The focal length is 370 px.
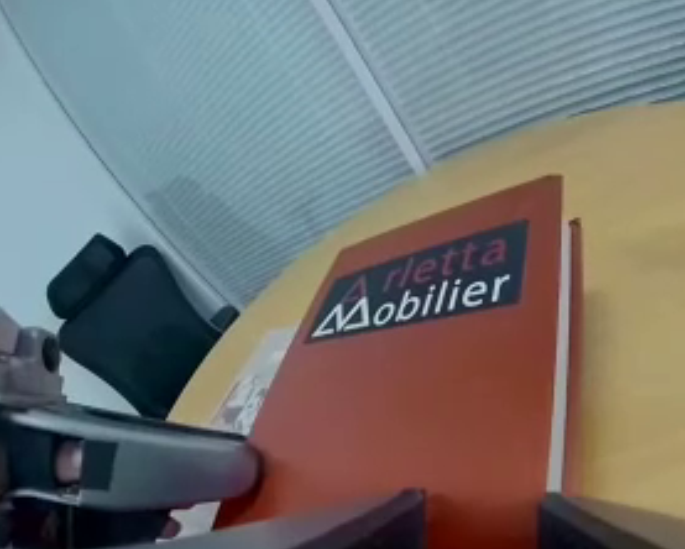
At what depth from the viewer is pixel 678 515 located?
0.099m

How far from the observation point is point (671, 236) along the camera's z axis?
0.221 metres

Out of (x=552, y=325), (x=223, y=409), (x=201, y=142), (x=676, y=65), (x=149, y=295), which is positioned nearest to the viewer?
(x=552, y=325)

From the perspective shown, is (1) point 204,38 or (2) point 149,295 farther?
(2) point 149,295

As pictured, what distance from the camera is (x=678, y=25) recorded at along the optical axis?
0.409 m

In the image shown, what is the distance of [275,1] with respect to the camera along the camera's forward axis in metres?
0.762

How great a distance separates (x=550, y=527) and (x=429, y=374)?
0.230ft

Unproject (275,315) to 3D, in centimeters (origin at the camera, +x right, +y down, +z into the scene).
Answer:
(-11.3, 6.7, 65.0)

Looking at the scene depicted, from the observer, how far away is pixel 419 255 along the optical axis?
183 millimetres

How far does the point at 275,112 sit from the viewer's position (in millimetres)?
942

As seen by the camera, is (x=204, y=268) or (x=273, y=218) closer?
(x=273, y=218)

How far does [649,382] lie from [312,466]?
0.610 ft

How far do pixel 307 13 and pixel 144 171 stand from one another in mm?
828

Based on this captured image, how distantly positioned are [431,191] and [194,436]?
596 mm

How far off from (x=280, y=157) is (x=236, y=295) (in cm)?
69.9

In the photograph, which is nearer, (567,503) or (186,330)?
(567,503)

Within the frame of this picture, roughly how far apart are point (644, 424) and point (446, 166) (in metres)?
0.680

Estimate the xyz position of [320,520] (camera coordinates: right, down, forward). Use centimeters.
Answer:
(-0.9, 6.1, 8.6)

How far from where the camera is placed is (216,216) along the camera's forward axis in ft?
4.207

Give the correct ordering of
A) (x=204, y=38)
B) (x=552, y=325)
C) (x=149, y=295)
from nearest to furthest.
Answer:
1. (x=552, y=325)
2. (x=204, y=38)
3. (x=149, y=295)

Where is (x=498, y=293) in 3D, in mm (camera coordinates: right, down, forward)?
(59, 7, 134)

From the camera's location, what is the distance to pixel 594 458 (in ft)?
0.493

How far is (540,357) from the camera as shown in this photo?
110 mm
